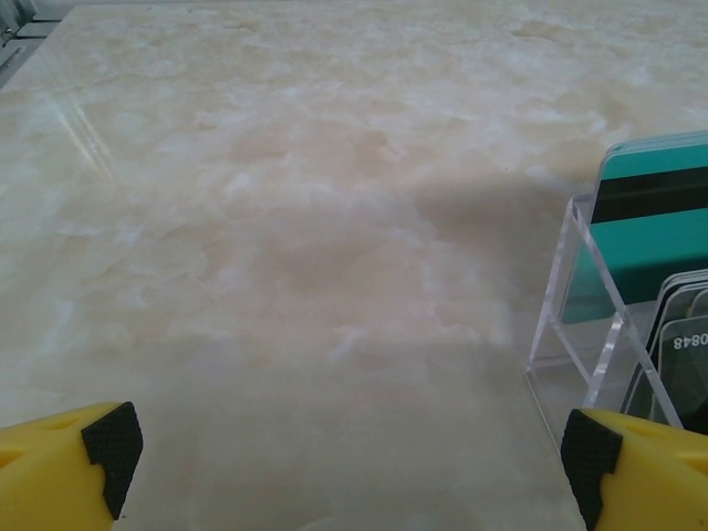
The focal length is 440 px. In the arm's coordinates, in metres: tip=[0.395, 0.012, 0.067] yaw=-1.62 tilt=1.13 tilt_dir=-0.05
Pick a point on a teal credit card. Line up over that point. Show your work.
Teal credit card: at (649, 209)
Spot straight below the gripper: (348, 486)
Offset right in the image ≈ 0.079 m
Offset up in the image ≈ 0.054 m
Image right, in the arm's axes = (cos(yaw), sin(yaw)) = (cos(-1.62), sin(-1.62)) = (-0.049, -0.999)
Image up, in the arm's axes = (-sin(yaw), cos(yaw)) = (0.999, -0.049)
Move = offset right * image right + offset up * image up = 0.079 * (-0.049, -0.999) + 0.054 * (0.999, -0.049) = (0.050, -0.082) m
Goal = tip + move = (0.395, 0.012) + (0.050, -0.082) = (0.445, -0.070) m
Length of the move = sqrt(0.050^2 + (-0.082)^2) = 0.096 m
Lined up already (within 0.02 m)? 0.096 >= 0.02, so no
